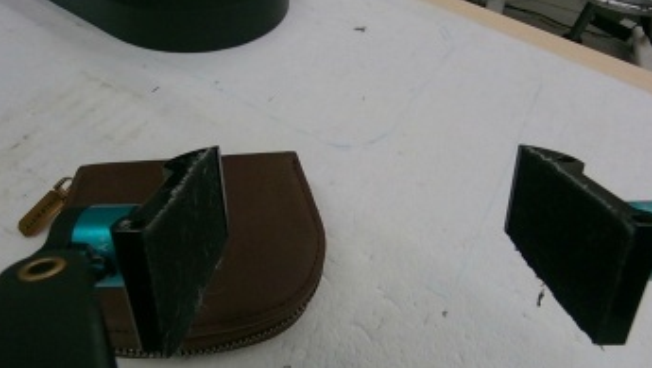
Comparing how far the spot at <632, 119> and the spot at <422, 336> are from the camera, the nearer is the spot at <422, 336>.
The pouch at <265, 223> lies at roughly 16.9 centimeters from the camera.
Measured point to point, the pouch at <265, 223> and the spot at <497, 367> are 11.3 centimeters apart.
